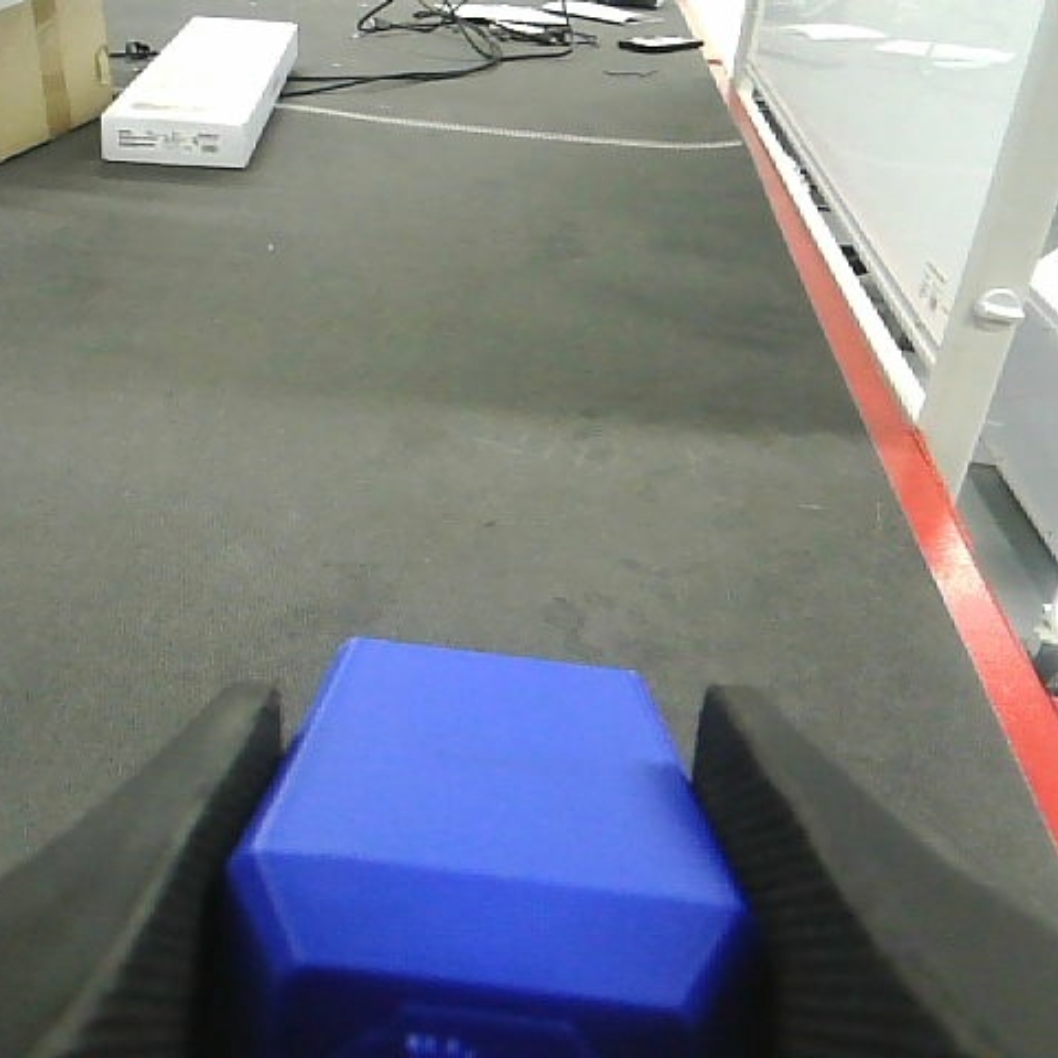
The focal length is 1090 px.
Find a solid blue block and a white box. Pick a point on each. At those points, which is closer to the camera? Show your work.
Solid blue block: pixel (479, 869), depth: about 9.1 cm
White box: pixel (203, 98), depth: about 113.7 cm
Comparison: 9.1 < 113.7
Closer: solid blue block
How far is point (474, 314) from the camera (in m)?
0.824
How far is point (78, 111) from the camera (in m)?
1.174
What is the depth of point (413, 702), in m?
0.123
